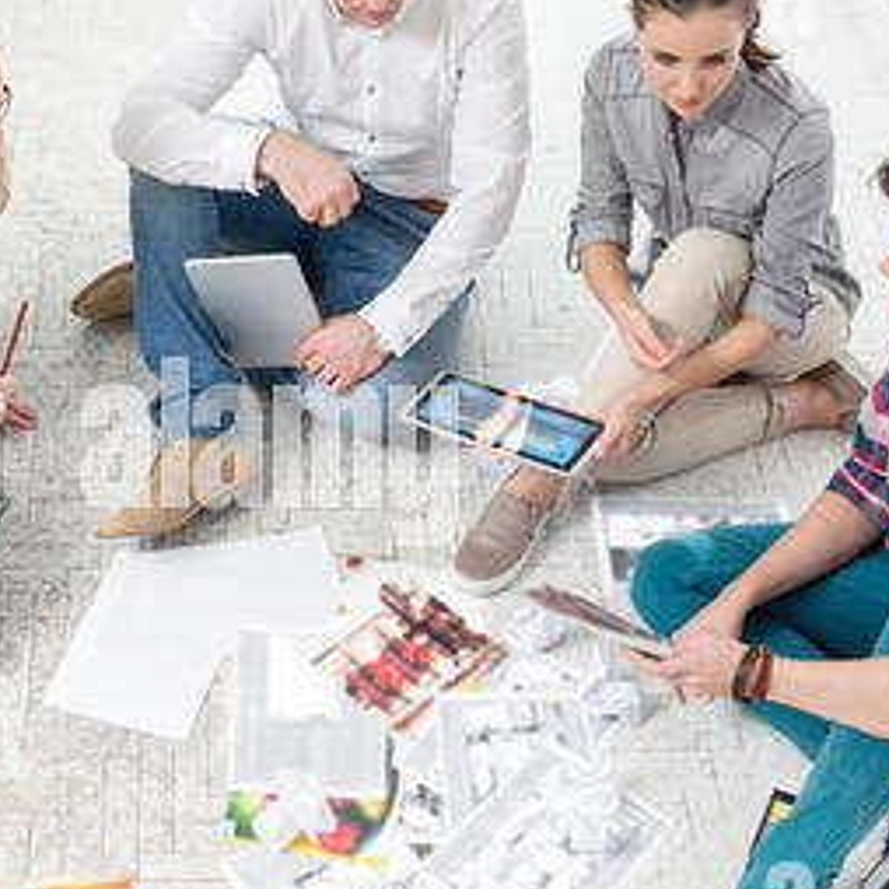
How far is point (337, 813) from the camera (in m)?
2.10
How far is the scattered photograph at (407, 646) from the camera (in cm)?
231.1
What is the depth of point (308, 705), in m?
2.21
